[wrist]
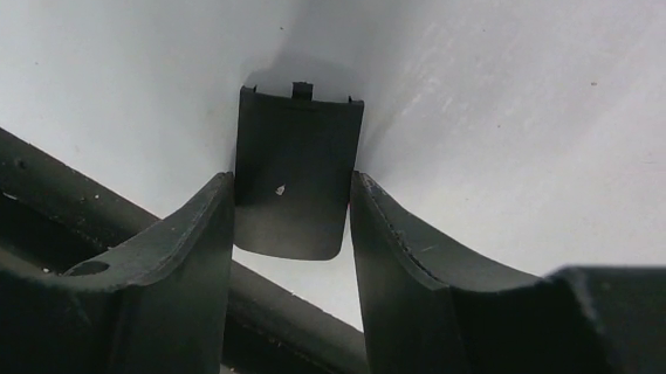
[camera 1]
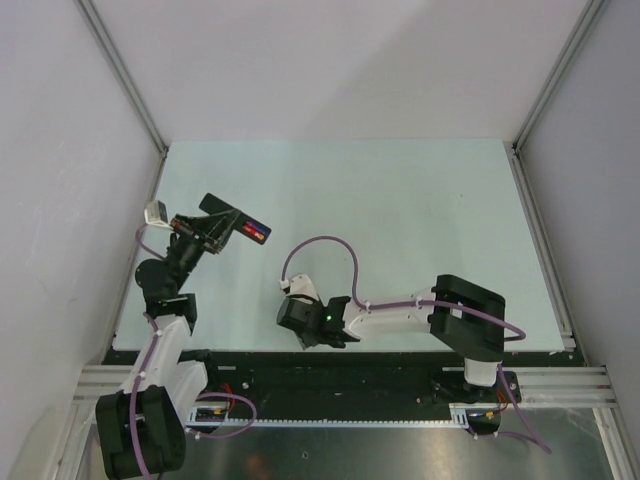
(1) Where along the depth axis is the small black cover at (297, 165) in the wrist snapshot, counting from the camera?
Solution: approximately 0.141 meters
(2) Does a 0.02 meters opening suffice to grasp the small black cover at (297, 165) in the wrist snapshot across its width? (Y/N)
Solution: N
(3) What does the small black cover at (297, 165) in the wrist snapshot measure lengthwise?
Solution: approximately 0.058 meters
